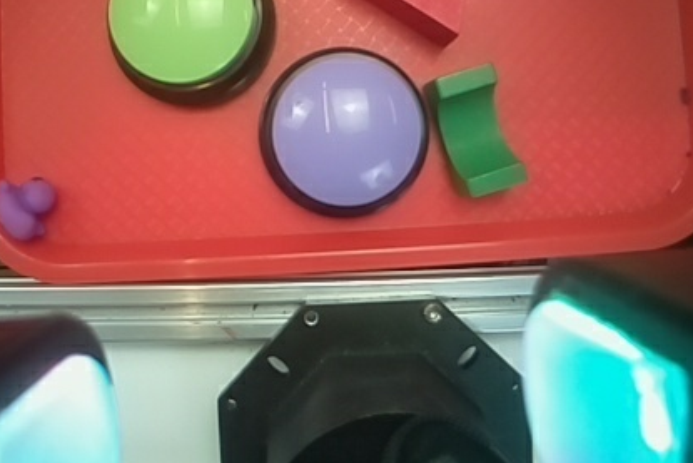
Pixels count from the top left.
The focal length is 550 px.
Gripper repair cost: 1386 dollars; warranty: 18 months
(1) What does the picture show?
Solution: A red tray holding a lime green button, a purple button, a green arch block, part of a red block and a small purple object, with gripper fingers and a black mount in front.
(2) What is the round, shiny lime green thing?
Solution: A push button
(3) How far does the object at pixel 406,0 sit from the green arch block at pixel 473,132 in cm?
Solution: 8 centimeters
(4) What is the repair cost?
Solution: The gripper repair cost is 1386 dollars.
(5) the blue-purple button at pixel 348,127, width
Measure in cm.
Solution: 8 centimeters
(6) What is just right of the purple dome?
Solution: A green arch-shaped block is just right of the purple dome.
